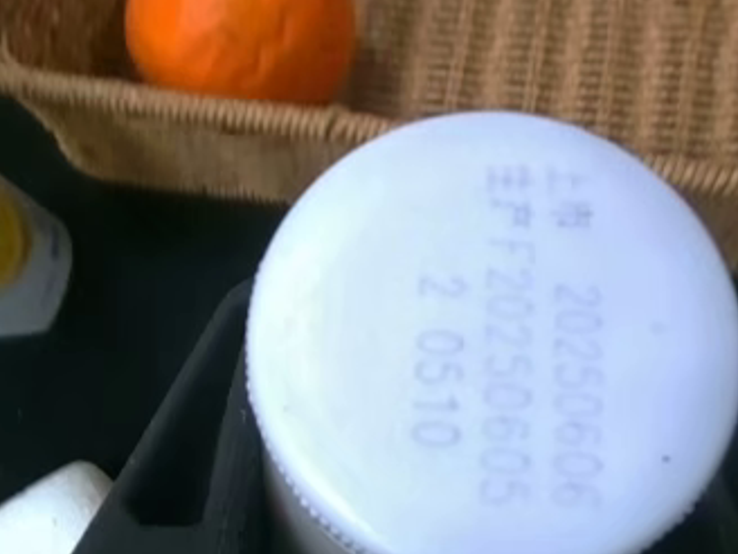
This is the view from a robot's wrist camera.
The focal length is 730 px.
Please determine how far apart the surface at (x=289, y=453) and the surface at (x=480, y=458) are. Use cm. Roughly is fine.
2 cm

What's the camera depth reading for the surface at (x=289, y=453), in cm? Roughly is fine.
7 cm

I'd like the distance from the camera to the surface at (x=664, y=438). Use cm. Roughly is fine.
7 cm

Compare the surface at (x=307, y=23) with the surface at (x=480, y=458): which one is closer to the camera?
The surface at (x=480, y=458)

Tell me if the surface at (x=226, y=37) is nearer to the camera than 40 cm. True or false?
True

